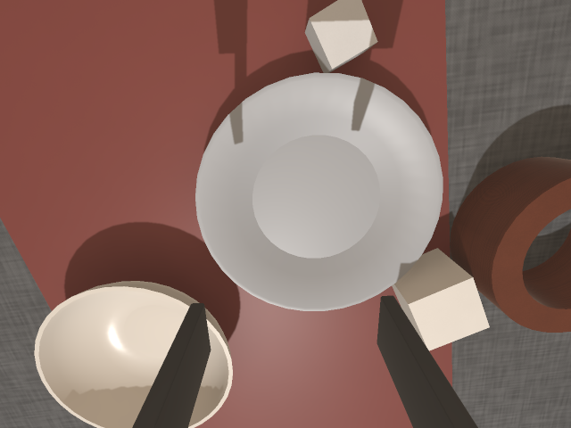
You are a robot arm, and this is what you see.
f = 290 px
which direction should the robot hand go, and how much, to face the bowl seen at (122,352) straight on
Report lengths in cm. Format: JSON Positive means right and down.
Answer:
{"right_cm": -14.3, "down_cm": 11.8}
Find the distance between the cube seen at (340,33) and the camera. Report lengths in cm. Format: JSON
Answer:
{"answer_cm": 15.8}
how much further forward from fingertips to the plate seen at (318,192)
Report lengths in cm. Format: JSON
Answer:
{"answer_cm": 11.0}
what's the in-plane offset to the cube seen at (340,33) from the tool tip's line
Report lengths in cm. Format: JSON Use signs: + is right and down.
Answer:
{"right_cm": 2.8, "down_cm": -12.0}
the 3d offset from hand to the roll of tape seen at (507,236) in hand frame
Report lengths in cm. Format: JSON Positive means right and down and forward.
Answer:
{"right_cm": 13.4, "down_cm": -0.7, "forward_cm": 6.6}
The block seen at (440,300) right of the gripper? Format: JSON
Answer:
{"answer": true}
Please report the left/right offset of the plate seen at (318,192) from the gripper. Report lengths in cm. Format: JSON Positive means right.
Answer:
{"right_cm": 2.3}
What move do the gripper fingers need, in their own frame, to reach pixel (434,75), in cm? Format: JSON Positive means right and down and forward.
Answer:
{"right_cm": 9.8, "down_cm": -10.3, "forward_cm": 11.4}
